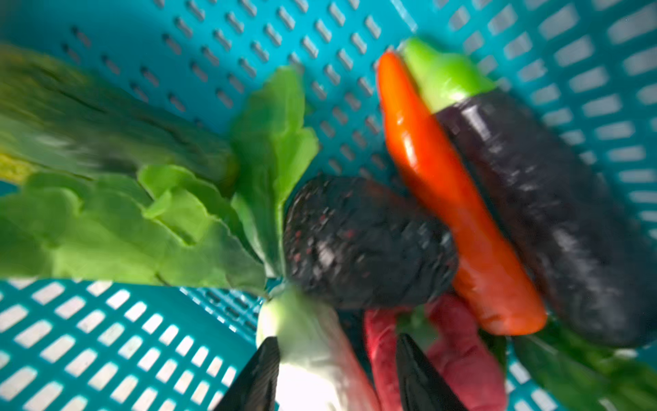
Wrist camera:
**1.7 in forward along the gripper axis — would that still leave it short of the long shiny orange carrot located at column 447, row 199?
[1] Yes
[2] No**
2

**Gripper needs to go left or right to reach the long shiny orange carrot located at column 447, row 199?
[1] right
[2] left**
1

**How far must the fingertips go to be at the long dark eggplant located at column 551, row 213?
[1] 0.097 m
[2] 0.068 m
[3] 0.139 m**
1

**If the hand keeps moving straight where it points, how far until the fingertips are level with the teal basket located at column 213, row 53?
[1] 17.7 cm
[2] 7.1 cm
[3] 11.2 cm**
2

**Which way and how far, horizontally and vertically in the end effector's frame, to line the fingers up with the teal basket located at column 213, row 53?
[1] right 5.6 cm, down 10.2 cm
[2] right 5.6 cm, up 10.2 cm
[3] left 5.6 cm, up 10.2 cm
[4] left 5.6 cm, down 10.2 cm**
3

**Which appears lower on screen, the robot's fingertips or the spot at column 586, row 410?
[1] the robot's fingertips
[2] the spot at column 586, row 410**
2

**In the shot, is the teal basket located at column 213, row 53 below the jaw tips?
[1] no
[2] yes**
1

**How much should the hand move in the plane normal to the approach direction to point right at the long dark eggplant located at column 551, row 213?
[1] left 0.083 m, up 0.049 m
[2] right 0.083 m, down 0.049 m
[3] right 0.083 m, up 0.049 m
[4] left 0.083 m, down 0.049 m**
3

